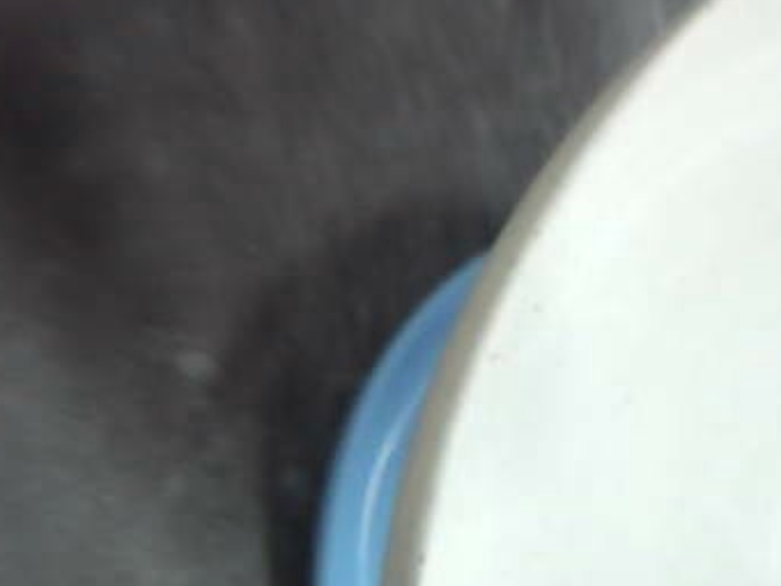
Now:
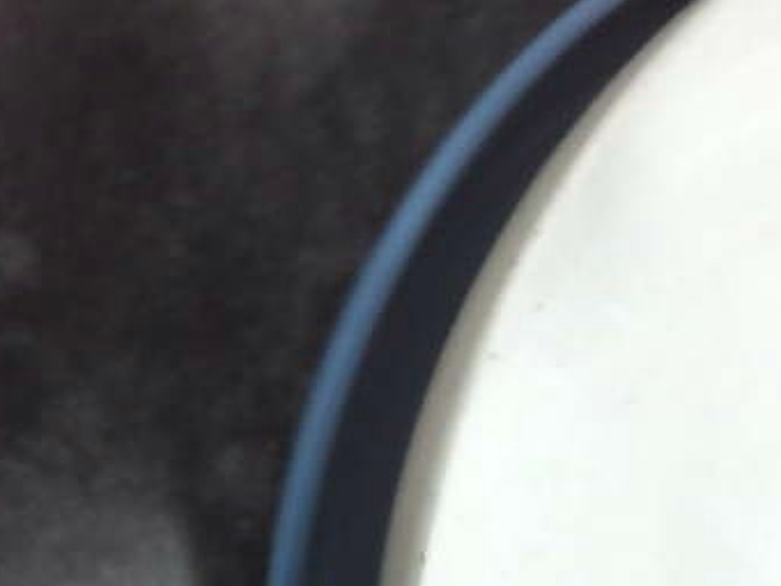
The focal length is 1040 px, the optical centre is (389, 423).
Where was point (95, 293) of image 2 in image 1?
[234, 383]
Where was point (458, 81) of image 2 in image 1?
[406, 294]
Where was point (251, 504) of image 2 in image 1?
[298, 501]
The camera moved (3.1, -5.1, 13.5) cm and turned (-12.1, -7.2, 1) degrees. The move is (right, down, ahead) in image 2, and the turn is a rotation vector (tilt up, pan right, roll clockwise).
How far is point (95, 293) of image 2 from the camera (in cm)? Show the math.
Match in image 1: (234, 383)
Lens distortion: small
With the camera's turn undone = (234, 383) rotated by (12.1, 7.2, -1) degrees = (361, 161)
Shift in x = 361 - 95 = 266 px
Pixels from centre = 361 - 389 = -28 px
Depth = (focal length * move right - pixels from centre * move ahead) / shift = (1040 * 3.1 - (-28) * 13.5) / 266 = (3224 - (-378)) / 266 = 3602 / 266 = 13.5 cm
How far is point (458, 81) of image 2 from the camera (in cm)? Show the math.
Match in image 1: (406, 294)
Lens distortion: small
With the camera's turn undone = (406, 294) rotated by (12.1, 7.2, -1) degrees = (538, 57)
Shift in x = 538 - 458 = 80 px
Pixels from centre = 538 - 389 = 149 px
Depth = (focal length * move right - pixels from centre * move ahead) / shift = (1040 * 3.1 - 149 * 13.5) / 80 = (3224 - 2011.5) / 80 = 1212.5 / 80 = 15.2 cm
